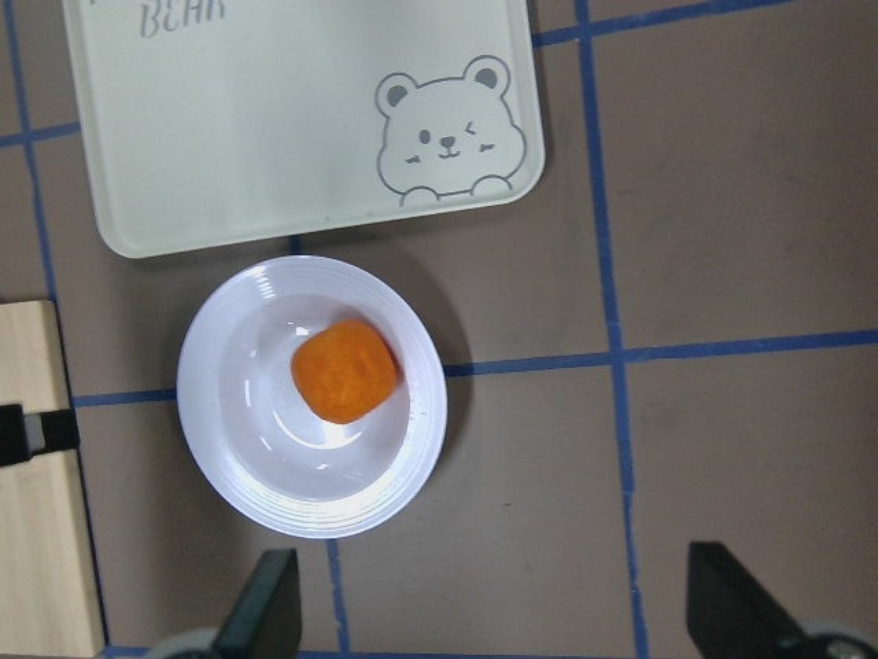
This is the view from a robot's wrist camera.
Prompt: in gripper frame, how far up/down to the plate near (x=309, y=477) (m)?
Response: It's 0.102m down.

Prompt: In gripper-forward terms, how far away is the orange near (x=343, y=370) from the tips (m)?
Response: The orange near (x=343, y=370): 0.290m.

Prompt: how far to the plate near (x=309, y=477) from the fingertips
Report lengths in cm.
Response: It measures 38.5cm.

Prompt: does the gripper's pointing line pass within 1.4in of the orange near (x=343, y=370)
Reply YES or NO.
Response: NO.

